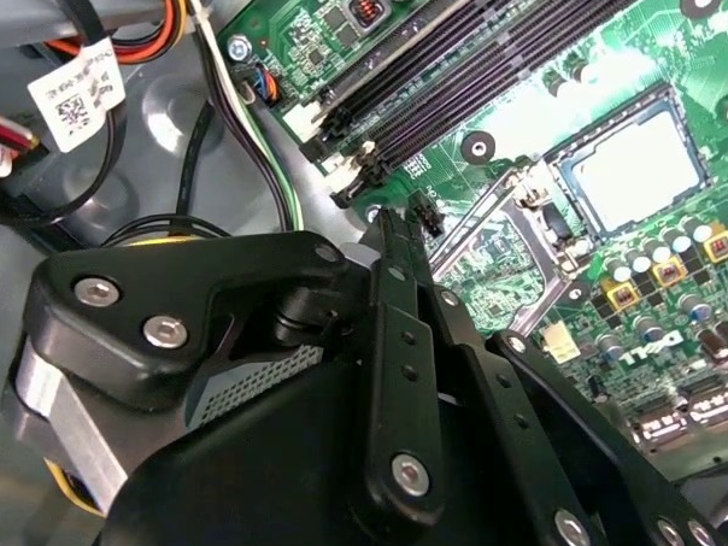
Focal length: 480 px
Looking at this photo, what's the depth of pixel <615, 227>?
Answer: ~17.3 centimeters
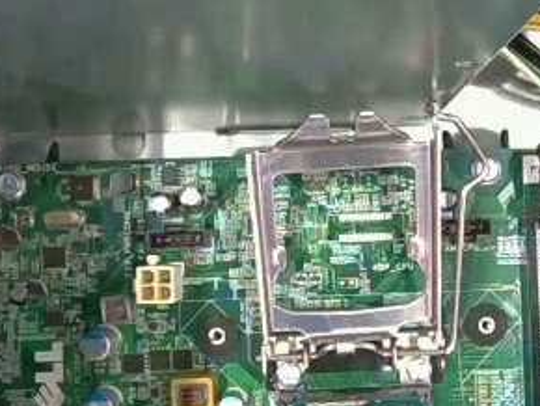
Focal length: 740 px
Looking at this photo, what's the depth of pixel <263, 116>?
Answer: ~19.2 centimeters
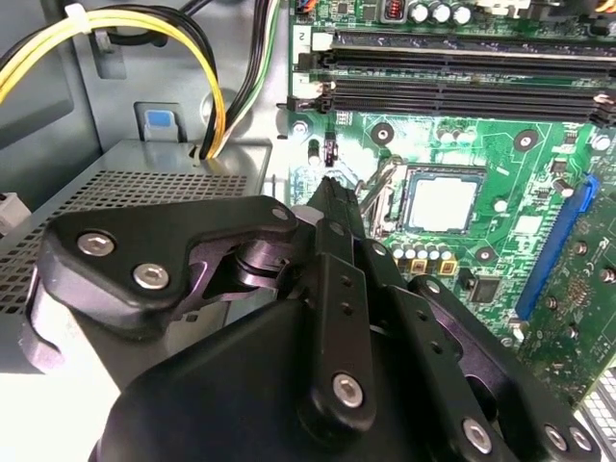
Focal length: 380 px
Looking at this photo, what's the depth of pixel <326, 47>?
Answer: ~16.1 centimeters
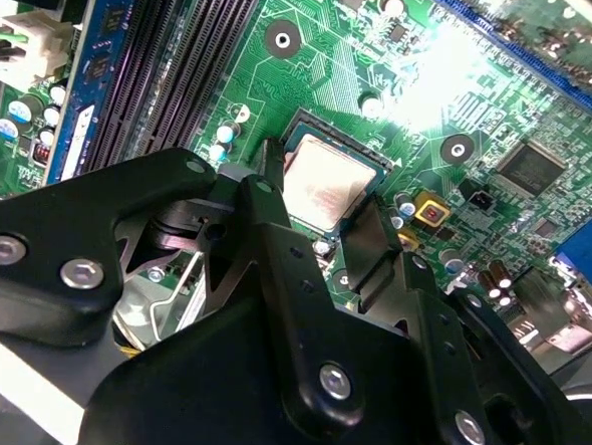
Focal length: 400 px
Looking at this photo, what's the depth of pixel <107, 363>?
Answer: ~6.5 centimeters
